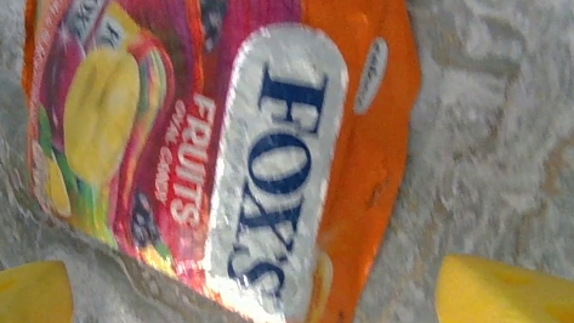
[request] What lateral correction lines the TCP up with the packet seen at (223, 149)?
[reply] Left by 0.3 inches.
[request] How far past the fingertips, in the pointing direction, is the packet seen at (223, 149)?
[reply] 2.3 inches.
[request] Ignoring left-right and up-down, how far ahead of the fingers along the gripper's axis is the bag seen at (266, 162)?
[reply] 2.1 inches.
